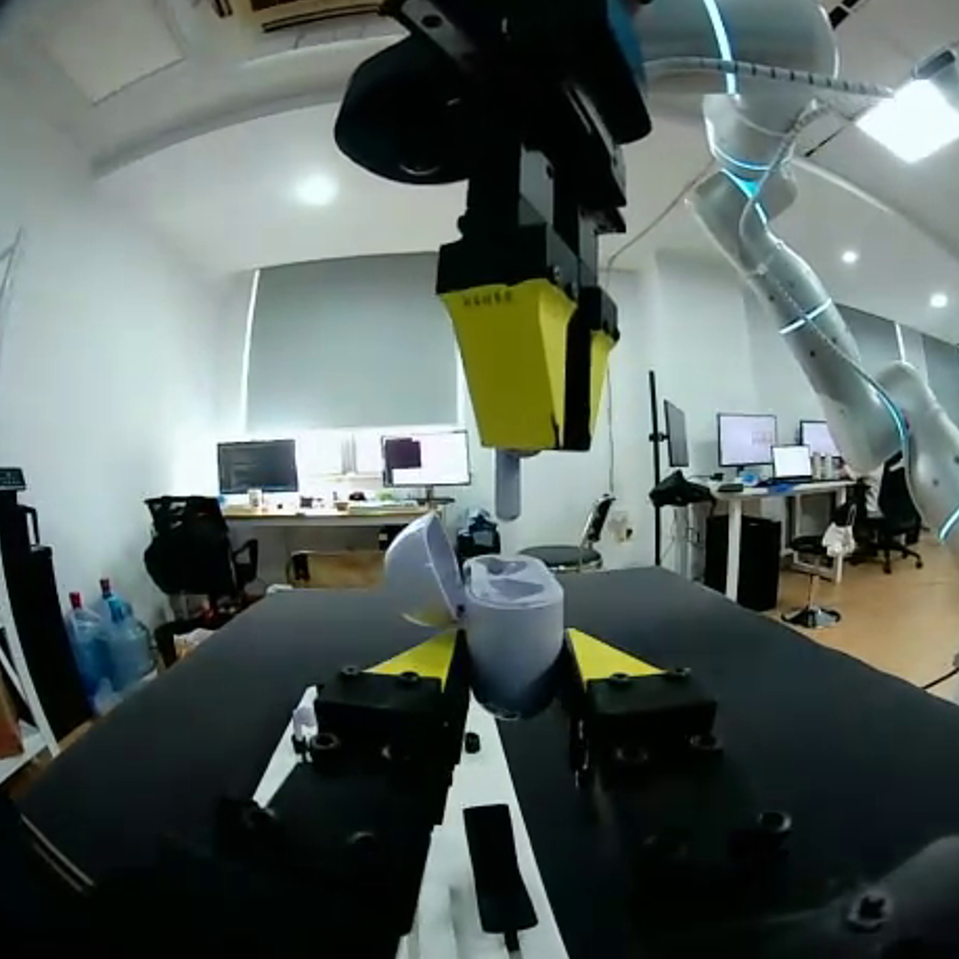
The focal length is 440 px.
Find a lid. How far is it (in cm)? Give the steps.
Position in the image: (424, 583)
Opposite edges: (404, 530), (442, 625)
Span in the image = √((442 − 404)² + (625 − 530)²) = 102 px
Physical span ≈ 2.6 cm
Depth = focal length × physical span ÷ span in the image = 440 × 2.6 ÷ 102 = 11.2 cm
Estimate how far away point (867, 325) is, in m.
3.228
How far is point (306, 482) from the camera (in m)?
2.697
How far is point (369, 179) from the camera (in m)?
1.876
